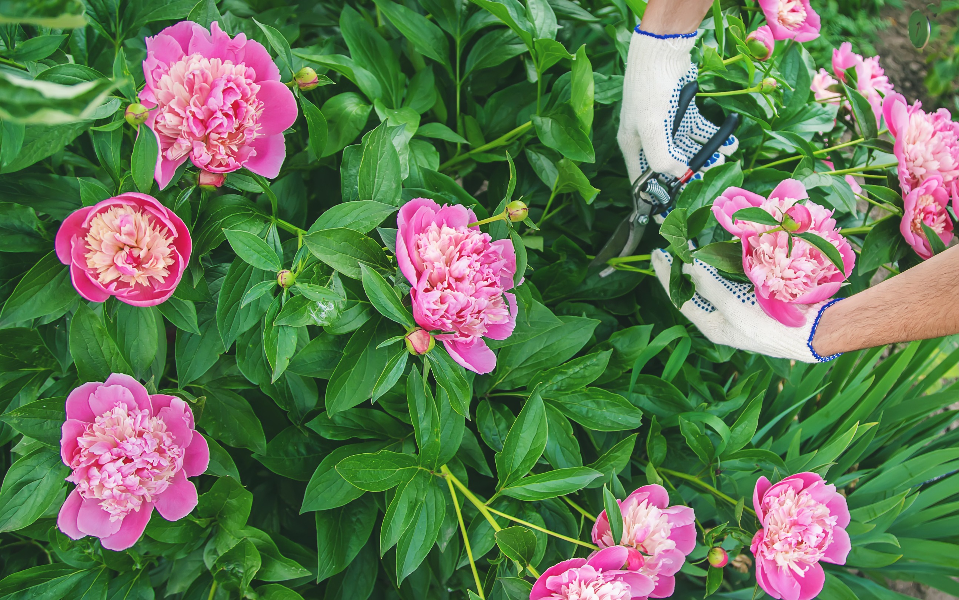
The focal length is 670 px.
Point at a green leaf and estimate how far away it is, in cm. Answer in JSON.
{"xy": [550, 484], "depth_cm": 55.8}
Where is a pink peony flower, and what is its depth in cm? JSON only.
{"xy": [127, 460], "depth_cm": 48.1}
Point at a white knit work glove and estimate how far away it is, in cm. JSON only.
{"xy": [741, 314], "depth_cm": 69.8}
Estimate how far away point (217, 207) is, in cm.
53.2
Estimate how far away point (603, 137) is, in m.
0.821
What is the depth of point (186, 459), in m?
0.519
